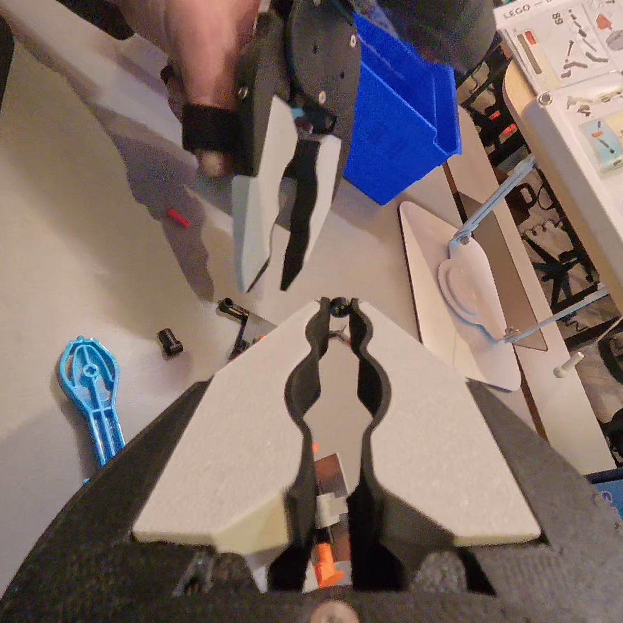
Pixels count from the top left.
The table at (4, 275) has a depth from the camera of 22.7 centimetres.
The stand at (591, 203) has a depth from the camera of 33.0 centimetres.
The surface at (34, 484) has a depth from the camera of 18.9 centimetres.
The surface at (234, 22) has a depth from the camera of 22.9 centimetres.
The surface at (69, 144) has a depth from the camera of 28.7 centimetres.
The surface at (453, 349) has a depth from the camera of 42.1 centimetres.
